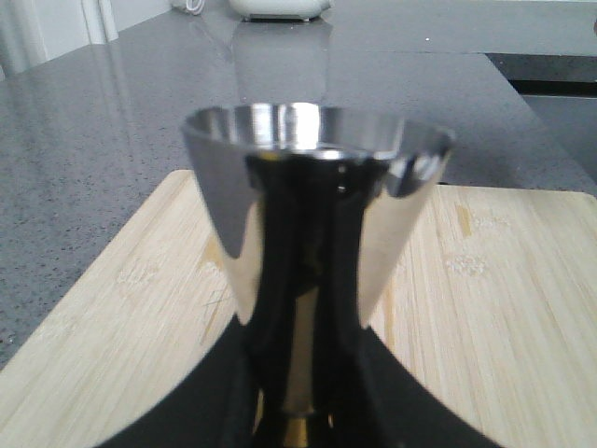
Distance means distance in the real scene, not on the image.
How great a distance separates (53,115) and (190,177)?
0.249 metres

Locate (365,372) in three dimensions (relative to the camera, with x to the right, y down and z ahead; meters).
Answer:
(0.012, 0.030, 0.082)

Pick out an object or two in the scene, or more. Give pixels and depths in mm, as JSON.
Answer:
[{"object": "jigger", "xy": [308, 205], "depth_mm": 60}]

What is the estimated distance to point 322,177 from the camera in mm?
57

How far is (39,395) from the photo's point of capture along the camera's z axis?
167 mm

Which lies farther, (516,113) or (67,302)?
(516,113)

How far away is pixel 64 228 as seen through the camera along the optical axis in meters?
0.293

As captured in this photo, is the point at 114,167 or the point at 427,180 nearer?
the point at 427,180

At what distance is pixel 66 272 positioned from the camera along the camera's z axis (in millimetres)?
256

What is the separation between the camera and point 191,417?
0.220 feet

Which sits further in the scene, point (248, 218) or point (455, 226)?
point (455, 226)

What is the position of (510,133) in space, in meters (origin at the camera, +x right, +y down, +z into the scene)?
(0.194, -0.066, 0.425)

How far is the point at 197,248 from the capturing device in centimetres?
24.2

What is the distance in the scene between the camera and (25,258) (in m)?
0.267

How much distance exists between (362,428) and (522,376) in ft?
0.418

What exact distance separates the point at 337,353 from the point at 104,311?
155mm

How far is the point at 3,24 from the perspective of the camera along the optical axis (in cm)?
58.7

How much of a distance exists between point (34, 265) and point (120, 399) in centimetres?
13.2
